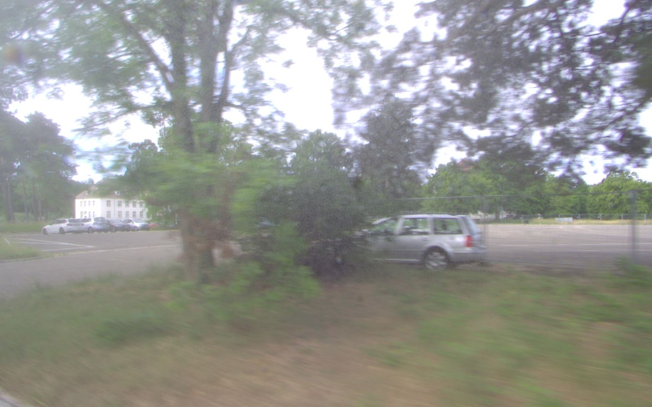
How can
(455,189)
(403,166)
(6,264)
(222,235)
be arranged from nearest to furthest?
(222,235)
(403,166)
(6,264)
(455,189)

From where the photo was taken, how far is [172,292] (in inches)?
267

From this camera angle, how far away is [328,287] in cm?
768

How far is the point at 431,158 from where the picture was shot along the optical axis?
8.85 metres

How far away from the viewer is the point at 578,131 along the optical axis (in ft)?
35.1

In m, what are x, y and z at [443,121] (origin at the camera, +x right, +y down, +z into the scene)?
(2.19, -1.46, 7.71)

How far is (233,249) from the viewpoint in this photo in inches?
168

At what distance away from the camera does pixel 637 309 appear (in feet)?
16.9

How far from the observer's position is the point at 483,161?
12.5 metres

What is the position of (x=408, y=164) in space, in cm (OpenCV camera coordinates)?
(148, -67, 743)

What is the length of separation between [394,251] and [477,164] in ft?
17.7

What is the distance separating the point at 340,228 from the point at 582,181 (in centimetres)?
781

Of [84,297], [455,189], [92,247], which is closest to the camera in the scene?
[84,297]

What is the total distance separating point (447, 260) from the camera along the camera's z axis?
9838 mm

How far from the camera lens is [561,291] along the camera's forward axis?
6.12 metres

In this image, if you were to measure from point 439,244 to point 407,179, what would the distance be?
81.4 inches

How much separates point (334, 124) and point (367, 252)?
2.39 metres

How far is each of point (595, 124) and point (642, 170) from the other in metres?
1.46

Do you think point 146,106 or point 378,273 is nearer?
point 146,106

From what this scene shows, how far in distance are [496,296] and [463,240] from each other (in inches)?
141

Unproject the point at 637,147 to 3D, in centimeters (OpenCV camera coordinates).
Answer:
(756, -131, 1002)

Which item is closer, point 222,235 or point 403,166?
point 222,235

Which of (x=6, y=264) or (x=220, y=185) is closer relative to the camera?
(x=220, y=185)
